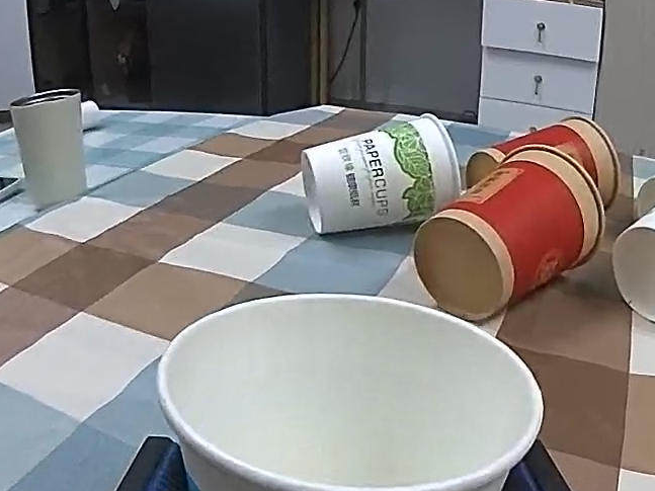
**Question:** If you cut the photo vertically between the cream tumbler and the white-and-green cup at pixel (x=380, y=186), would the white-and-green cup at pixel (x=380, y=186) be on the left-hand piece?
**Answer:** no

**Question:** To make the cream tumbler as far from the camera as the red cup at pixel (x=511, y=238), which way would the cream tumbler need to move, toward the camera or away from the camera?
**Answer:** toward the camera

**Question:** Would the cream tumbler lead if the cream tumbler and the white-and-green cup at pixel (x=380, y=186) got reeled in toward the camera together?
**Answer:** no

**Question:** If I tell a helper to swap the cream tumbler with the red cup at pixel (x=511, y=238), in which direction would they carry the cream tumbler across the image, right or left?
**Answer:** right

**Question:** Suppose a caption reads 'the red cup at pixel (x=511, y=238) appears on the right side of the white-and-green cup at pixel (x=380, y=186)'. Is the caption correct?
**Answer:** yes

